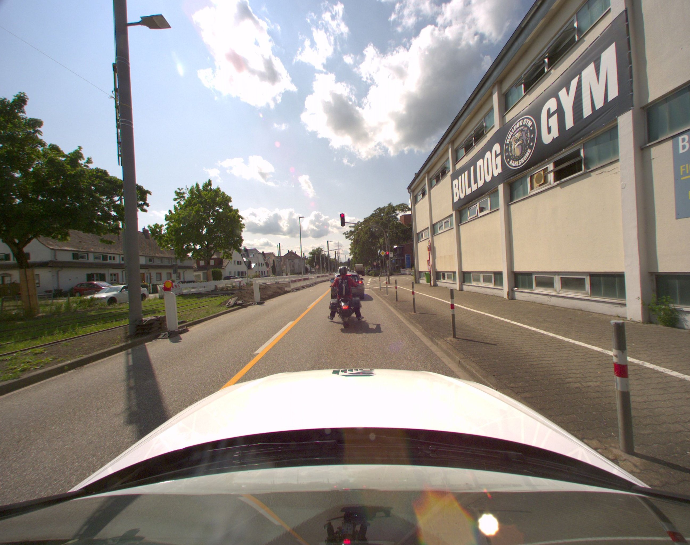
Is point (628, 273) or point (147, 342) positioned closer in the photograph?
point (628, 273)

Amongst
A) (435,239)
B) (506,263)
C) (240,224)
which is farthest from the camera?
(240,224)

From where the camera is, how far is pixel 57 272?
2929cm

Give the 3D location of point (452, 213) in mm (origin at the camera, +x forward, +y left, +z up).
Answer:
(14202, -5653, 3145)

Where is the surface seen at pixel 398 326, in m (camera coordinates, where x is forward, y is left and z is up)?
(6.82, -1.28, -1.46)

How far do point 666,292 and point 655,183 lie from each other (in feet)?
6.73

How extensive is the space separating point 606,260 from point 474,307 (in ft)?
11.1

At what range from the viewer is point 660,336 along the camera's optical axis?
4230 millimetres

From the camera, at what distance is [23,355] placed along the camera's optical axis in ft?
18.7

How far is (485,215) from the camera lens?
36.3ft

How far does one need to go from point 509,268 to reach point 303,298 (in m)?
10.3

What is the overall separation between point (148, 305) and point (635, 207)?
21416mm

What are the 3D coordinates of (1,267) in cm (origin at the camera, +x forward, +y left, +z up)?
(2834, 3817, 38)

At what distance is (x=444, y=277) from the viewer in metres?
16.3

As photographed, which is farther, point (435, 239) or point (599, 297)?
point (435, 239)

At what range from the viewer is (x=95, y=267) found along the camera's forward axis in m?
33.1

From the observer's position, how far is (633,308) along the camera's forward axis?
5.26 meters

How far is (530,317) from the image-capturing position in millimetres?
6217

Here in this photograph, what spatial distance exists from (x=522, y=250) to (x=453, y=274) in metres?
6.39

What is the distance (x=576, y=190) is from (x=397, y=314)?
19.1 feet

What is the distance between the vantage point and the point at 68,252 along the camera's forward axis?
30.7 m

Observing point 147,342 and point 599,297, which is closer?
point 599,297

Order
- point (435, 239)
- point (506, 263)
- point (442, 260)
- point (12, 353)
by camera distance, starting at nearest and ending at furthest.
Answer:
point (12, 353)
point (506, 263)
point (442, 260)
point (435, 239)
